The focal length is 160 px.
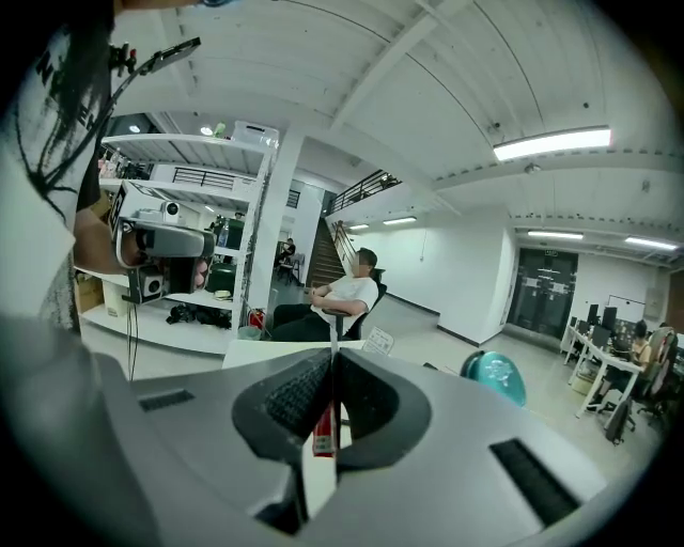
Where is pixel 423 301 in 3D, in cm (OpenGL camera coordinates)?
(209.3, -82.8, -379.2)

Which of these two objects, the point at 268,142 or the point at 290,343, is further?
the point at 268,142

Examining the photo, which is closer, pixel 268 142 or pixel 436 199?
pixel 268 142

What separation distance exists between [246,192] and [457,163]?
9.177ft

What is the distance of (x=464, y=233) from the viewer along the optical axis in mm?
3012

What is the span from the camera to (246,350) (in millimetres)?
445

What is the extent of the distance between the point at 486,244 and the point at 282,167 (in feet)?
12.321

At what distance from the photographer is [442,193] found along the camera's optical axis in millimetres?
2625

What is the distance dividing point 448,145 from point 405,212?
275.1 cm

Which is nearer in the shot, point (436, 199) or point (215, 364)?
point (215, 364)

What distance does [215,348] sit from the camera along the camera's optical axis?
110.2cm

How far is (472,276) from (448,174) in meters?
2.052

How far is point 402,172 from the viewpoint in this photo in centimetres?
222.7

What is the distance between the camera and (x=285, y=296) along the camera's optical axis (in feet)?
10.357

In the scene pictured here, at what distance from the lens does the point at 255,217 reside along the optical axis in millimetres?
1485

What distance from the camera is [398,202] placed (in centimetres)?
353.3

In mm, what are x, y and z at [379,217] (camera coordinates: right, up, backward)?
(1229, 1668, -4942)
